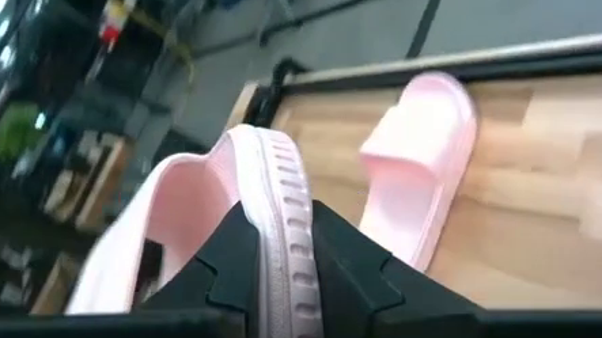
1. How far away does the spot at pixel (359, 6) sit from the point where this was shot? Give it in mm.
Somewhere near 2532mm.
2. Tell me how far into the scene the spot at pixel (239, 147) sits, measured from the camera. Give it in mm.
Its depth is about 114mm.
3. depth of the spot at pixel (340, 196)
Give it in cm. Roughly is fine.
Depth: 58cm.
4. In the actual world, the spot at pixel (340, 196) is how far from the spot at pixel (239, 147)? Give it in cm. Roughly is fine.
48cm or so.
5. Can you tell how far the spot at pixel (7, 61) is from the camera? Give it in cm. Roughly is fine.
Close to 407cm.
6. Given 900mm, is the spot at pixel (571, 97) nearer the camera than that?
yes
